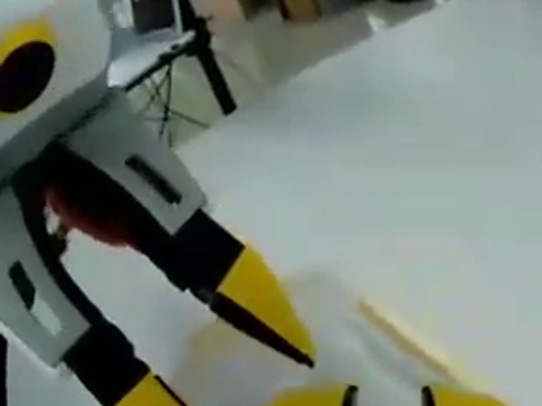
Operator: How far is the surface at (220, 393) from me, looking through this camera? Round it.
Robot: 0.24 m
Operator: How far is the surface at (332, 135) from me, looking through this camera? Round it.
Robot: 0.45 m
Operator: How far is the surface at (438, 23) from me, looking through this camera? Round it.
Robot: 0.68 m
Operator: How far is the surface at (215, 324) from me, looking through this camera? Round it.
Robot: 0.29 m
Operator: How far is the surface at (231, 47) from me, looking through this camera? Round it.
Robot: 4.70 m
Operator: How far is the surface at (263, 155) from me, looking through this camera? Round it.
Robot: 0.48 m
